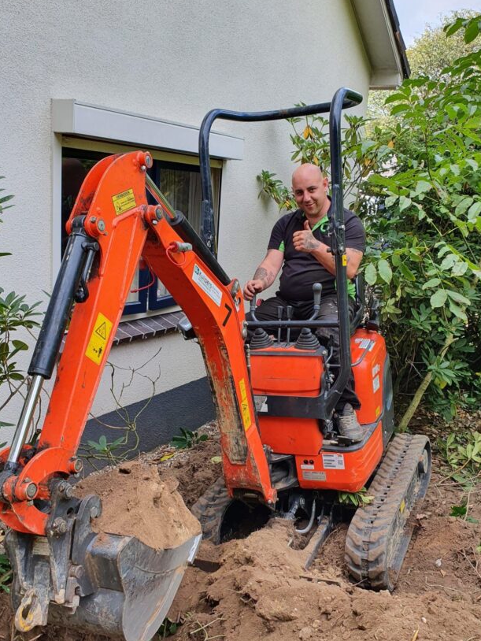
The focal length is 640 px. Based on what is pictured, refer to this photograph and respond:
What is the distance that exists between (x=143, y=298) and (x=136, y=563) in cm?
349

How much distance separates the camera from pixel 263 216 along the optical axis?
24.1ft

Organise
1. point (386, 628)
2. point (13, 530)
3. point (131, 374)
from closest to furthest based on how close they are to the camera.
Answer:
point (13, 530)
point (386, 628)
point (131, 374)

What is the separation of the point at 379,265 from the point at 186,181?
2555 mm

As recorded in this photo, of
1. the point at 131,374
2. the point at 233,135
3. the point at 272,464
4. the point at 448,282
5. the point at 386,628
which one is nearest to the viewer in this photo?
the point at 386,628

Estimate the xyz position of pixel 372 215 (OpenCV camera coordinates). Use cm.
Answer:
(133, -106, 645)

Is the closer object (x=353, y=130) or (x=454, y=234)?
(x=454, y=234)

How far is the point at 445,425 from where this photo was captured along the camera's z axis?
6.24 metres

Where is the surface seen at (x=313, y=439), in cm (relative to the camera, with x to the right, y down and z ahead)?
(41, 67, 362)

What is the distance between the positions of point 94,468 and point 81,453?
0.43 m

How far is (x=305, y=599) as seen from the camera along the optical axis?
282cm

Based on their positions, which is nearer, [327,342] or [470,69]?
[327,342]

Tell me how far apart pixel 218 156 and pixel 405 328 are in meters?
2.35

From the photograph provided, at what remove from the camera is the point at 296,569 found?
3.14m

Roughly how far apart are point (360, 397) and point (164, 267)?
1.84m

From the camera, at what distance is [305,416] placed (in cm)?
356

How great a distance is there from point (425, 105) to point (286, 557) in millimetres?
3533

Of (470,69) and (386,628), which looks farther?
(470,69)

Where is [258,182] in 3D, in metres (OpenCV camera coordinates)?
(0.20, -1.54, 7.17)

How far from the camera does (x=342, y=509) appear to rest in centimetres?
405

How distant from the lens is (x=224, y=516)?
12.5 feet

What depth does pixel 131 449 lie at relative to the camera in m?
4.92

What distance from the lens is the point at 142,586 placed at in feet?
7.36
